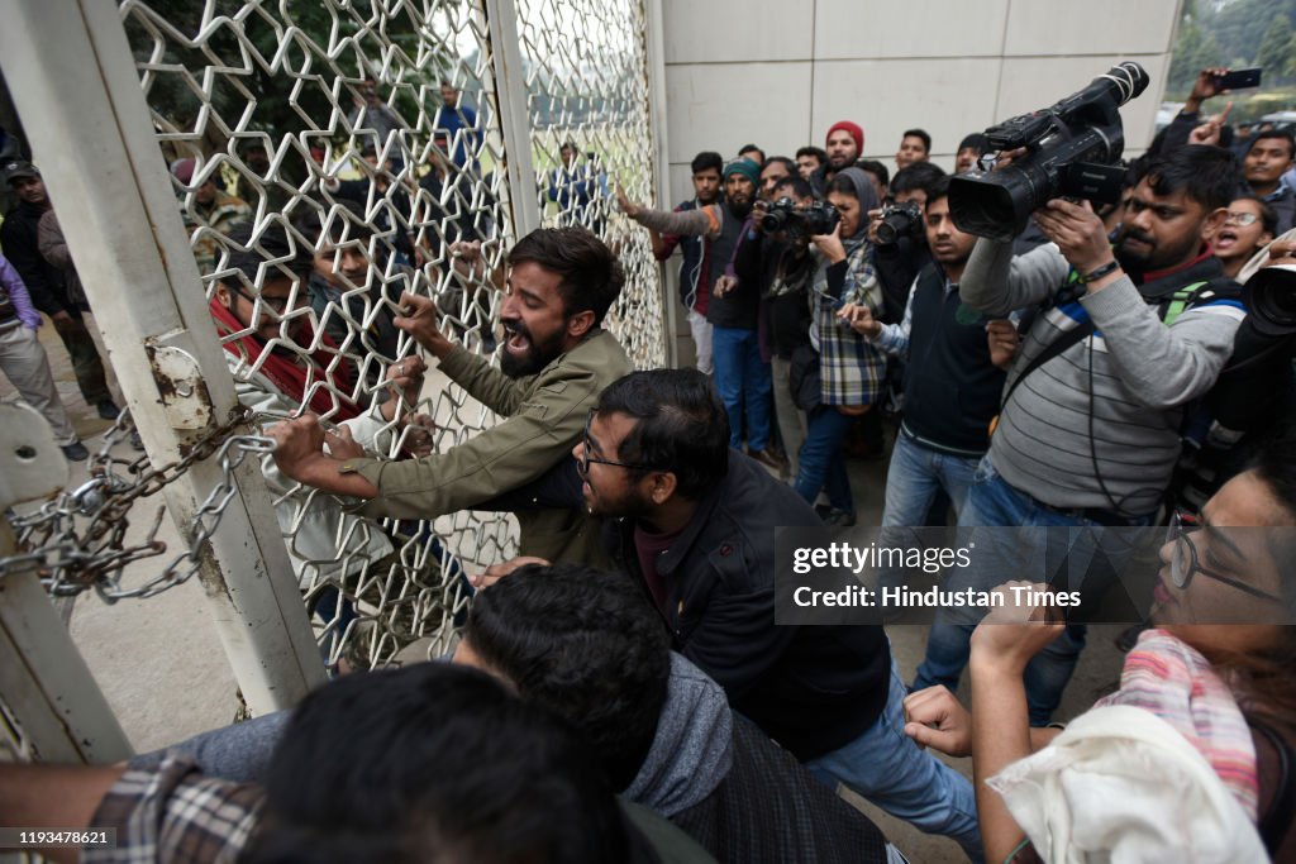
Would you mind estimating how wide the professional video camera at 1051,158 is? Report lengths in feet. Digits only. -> 0.8
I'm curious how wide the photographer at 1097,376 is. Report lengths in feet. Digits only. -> 1.6
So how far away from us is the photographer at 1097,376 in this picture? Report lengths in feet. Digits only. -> 5.1
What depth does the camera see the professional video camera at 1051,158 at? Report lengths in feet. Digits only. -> 4.8
